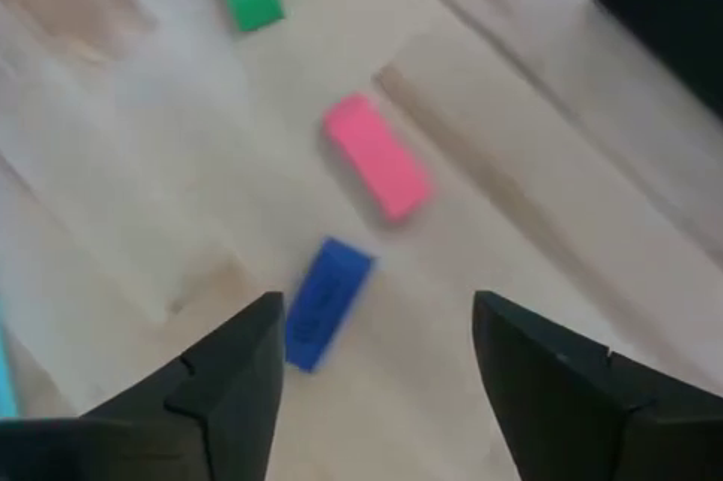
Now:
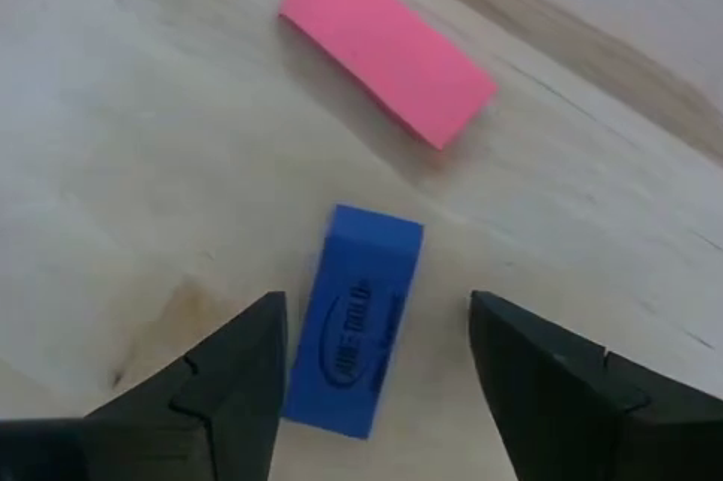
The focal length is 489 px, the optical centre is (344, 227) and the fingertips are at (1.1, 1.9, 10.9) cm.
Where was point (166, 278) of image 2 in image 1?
[218, 252]
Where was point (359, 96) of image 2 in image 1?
[356, 176]
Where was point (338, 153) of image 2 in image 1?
[333, 205]
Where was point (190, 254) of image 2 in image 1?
[236, 242]
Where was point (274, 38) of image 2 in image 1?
[317, 134]
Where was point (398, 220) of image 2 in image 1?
[361, 251]
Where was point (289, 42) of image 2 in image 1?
[324, 138]
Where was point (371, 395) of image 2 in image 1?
[321, 349]
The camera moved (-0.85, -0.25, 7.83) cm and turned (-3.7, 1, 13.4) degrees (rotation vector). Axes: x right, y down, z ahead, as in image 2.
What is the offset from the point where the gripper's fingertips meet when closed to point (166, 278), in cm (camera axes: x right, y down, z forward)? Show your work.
Same point in image 1: (218, 252)
Lens distortion: small
Corrected for the turn = (218, 252) rotated by (3.7, -1, -13.4) degrees = (215, 250)
Parallax in x = 215 − 166 = 49 px
Pixels from centre = 215 − 344 = -129 px
Depth = (focal length × move right − pixels from centre × move ahead) / parallax = (489 × (-0.85) − (-129) × 7.83) / 49 = (-415.65 − (-1010.07)) / 49 = 594.42 / 49 = 12.1 cm
Right of the camera = (x − centre x) × depth / focal length = (166 − 344) × 12.1 / 489 = -4.4 cm
Down from the camera = (y − centre y) × depth / focal length = (278 − 227) × 12.1 / 489 = 1.3 cm
From the fingertips = (right, down, depth) − fingertips = (-4.4, 1.3, 12.1) − (1.1, 1.9, 10.9) = (-5.5, -0.6, 1.2) cm
If I closed now, would that point be between the fingertips? no
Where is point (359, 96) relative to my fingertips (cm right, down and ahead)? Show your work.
Same point in image 1: (356, 176)
Lens distortion: small
Corrected for the turn = (356, 176) rotated by (3.7, -1, -13.4) degrees = (332, 144)
Parallax in y = 144 − 96 = 48 px
Pixels from centre = 144 − 227 = -83 px
Depth = (focal length × move down − pixels from centre × move ahead) / parallax = (489 × (-0.25) − (-83) × 7.83) / 48 = (-122.25 − (-649.89)) / 48 = 527.64 / 48 = 11.0 cm
Right of the camera = (x − centre x) × depth / focal length = (359 − 344) × 11.0 / 489 = 0.3 cm
Down from the camera = (y − centre y) × depth / focal length = (96 − 227) × 11.0 / 489 = -2.9 cm
From the fingertips = (right, down, depth) − fingertips = (0.3, -2.9, 11.0) − (1.1, 1.9, 10.9) = (-0.8, -4.8, 0.1) cm
If I closed now, would that point be between the fingertips? no
